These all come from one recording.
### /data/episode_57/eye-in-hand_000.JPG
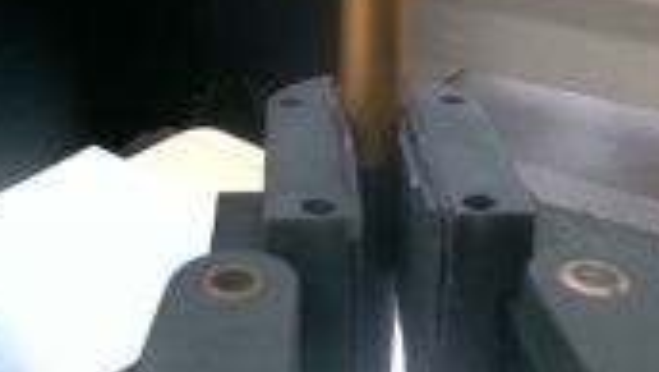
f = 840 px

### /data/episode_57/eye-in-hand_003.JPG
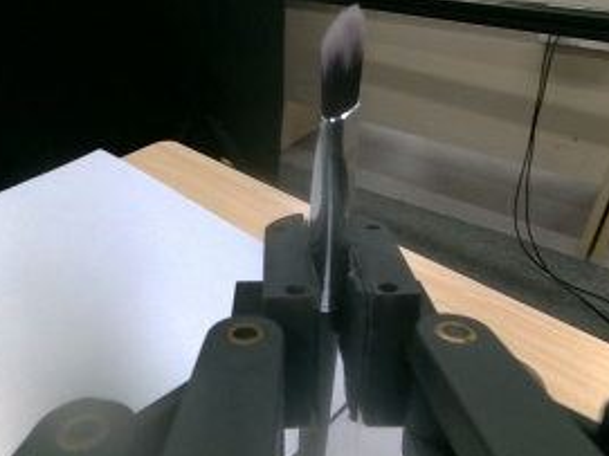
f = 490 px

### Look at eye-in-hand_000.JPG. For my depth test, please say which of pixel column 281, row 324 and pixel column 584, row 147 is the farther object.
pixel column 584, row 147

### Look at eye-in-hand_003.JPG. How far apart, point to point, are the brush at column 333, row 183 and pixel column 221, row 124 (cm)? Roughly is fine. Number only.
138

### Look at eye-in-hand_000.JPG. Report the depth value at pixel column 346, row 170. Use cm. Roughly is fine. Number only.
9

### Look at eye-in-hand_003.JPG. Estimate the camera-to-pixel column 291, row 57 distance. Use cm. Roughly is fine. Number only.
178

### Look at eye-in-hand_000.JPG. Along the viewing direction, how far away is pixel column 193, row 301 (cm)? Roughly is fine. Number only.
7

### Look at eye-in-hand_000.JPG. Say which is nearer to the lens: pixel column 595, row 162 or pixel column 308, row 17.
pixel column 308, row 17

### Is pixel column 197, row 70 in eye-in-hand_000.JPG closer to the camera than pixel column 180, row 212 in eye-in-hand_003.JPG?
No.

